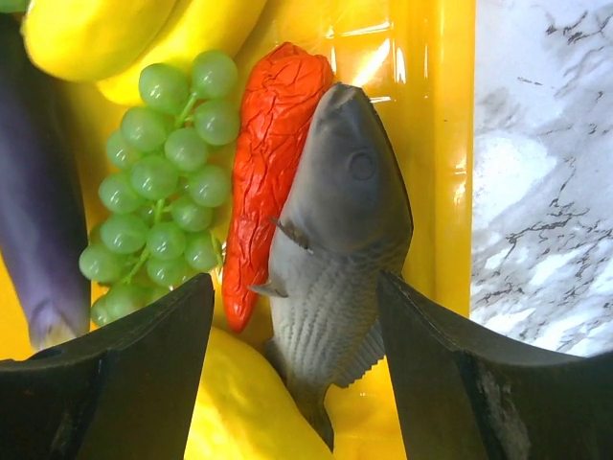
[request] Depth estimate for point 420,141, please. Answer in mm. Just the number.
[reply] 160
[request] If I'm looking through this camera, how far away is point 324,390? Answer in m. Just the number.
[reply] 0.21
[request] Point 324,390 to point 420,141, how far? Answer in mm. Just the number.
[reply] 141
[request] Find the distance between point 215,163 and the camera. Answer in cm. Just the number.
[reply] 16
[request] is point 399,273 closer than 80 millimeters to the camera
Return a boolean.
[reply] false
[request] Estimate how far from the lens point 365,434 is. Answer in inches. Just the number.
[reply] 9
